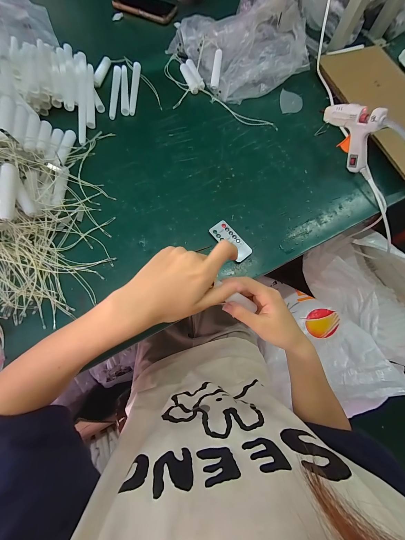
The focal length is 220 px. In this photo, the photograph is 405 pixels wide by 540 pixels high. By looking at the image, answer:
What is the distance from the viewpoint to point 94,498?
0.205m

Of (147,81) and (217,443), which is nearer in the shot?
(217,443)

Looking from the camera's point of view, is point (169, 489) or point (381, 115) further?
point (381, 115)

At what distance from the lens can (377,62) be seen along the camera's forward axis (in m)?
0.518

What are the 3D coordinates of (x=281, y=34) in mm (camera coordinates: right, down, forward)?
(181, -542, 496)

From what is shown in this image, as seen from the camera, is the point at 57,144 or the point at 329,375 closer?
the point at 57,144

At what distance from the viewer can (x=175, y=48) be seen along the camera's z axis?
550 mm

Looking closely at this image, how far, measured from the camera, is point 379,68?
520mm

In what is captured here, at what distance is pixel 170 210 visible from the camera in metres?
0.418

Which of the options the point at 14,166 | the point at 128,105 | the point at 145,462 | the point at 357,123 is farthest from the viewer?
the point at 128,105

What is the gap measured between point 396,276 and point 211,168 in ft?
2.331

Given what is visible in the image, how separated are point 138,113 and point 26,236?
0.361 meters

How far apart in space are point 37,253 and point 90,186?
16.1 cm

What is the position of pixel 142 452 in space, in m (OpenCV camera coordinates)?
(-0.072, 0.219, 0.258)

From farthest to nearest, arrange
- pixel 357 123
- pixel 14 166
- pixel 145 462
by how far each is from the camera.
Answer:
pixel 357 123, pixel 14 166, pixel 145 462

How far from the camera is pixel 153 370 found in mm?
569

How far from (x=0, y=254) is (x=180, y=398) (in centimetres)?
39.1

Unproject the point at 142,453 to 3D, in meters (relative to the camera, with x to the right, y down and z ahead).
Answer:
(-0.071, 0.219, 0.257)

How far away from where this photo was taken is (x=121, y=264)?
1.238ft

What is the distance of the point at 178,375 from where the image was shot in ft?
1.790

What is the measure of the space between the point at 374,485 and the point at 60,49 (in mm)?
933

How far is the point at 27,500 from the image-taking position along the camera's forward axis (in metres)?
0.171

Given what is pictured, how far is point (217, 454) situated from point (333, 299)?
605 millimetres
